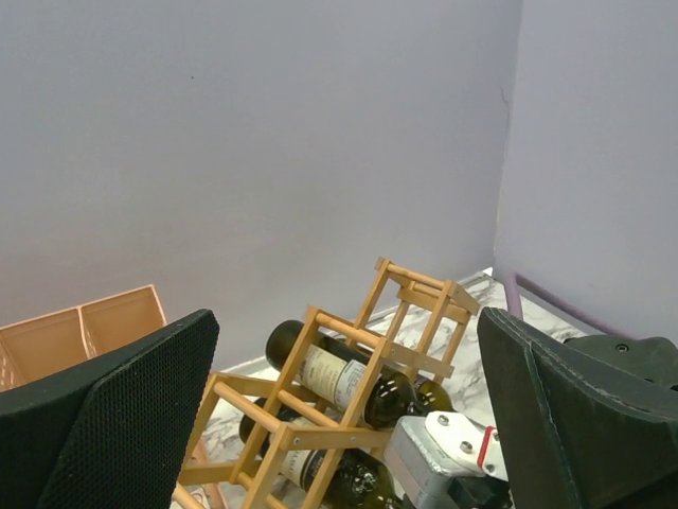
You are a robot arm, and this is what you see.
Q1. If I drew a straight line from the point at (188, 473) to the point at (208, 341), how long would it be in meters? Format: JSON
A1. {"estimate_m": 0.423}

Q2. Any idea how far the point at (4, 283) is from the point at (135, 437) in meters? Format: JSON
A2. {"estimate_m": 0.645}

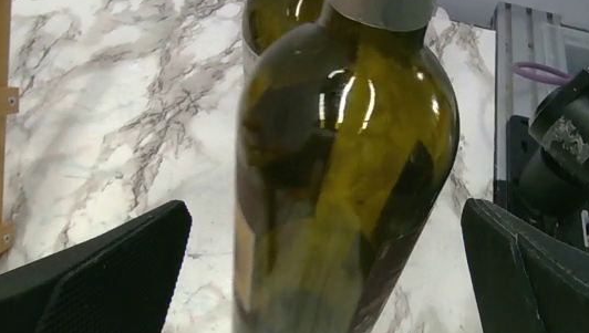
Q3. If I drew a straight line from the point at (440, 160) to the point at (43, 207), how long would it be in meters? Format: JSON
A3. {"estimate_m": 0.386}

Q4. Any idea how far the point at (368, 184) is from the point at (210, 311) in meters? Format: JSON
A4. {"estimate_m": 0.284}

